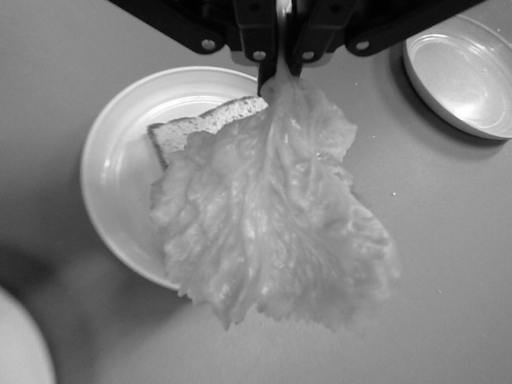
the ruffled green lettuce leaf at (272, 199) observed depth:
4.8 in
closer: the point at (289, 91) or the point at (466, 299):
The point at (289, 91)
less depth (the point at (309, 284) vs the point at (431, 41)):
The point at (309, 284)
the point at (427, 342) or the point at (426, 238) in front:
The point at (427, 342)
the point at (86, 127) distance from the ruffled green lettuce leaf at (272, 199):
8.3 in
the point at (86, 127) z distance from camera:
10.2 in
